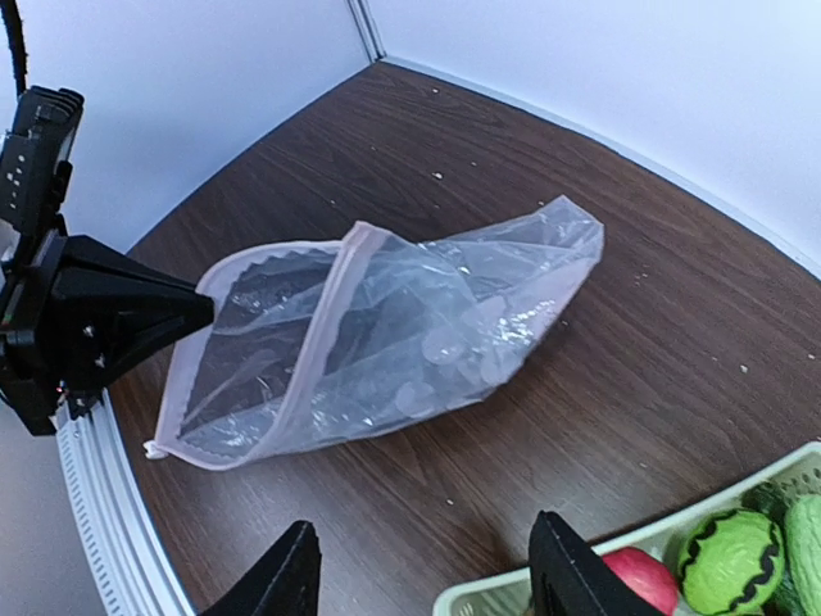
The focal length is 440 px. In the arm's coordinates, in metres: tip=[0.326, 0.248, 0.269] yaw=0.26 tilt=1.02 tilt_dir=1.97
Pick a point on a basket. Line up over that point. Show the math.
Basket: at (503, 596)
Going straight down, the gripper lands at: (495, 552)
Offset right in the image ≈ 0.005 m
Offset up in the image ≈ -0.036 m
Image right, in the arm's axes = (cos(yaw), sin(yaw)) = (cos(0.26), sin(0.26)) = (0.966, 0.257)
Image up, in the arm's axes = (-sin(yaw), cos(yaw)) = (-0.257, 0.966)
Move = offset right · image right + offset up · image up = 0.005 · (0.966, 0.257) + (-0.036) · (-0.257, 0.966) = (0.014, -0.033) m
New position = tip + move = (0.326, 0.248) + (0.014, -0.033) = (0.340, 0.215) m
Distance to move = √(0.014² + (-0.033)²) = 0.036 m
Lined up before the move (within 0.02 m)? 0.036 ≥ 0.02, so no
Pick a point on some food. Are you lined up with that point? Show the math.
Food: at (731, 558)
Going straight down, the gripper lands at: (495, 552)
Offset right in the image ≈ 0.156 m
Offset up in the image ≈ -0.032 m
Image right, in the arm's axes = (cos(yaw), sin(yaw)) = (cos(0.26), sin(0.26)) = (0.966, 0.257)
Image up, in the arm's axes = (-sin(yaw), cos(yaw)) = (-0.257, 0.966)
Move = offset right · image right + offset up · image up = 0.156 · (0.966, 0.257) + (-0.032) · (-0.257, 0.966) = (0.159, 0.009) m
New position = tip + move = (0.326, 0.248) + (0.159, 0.009) = (0.485, 0.257) m
Distance to move = √(0.159² + 0.009²) = 0.159 m
Lined up (within 0.02 m)? 0.159 ≥ 0.02, so no
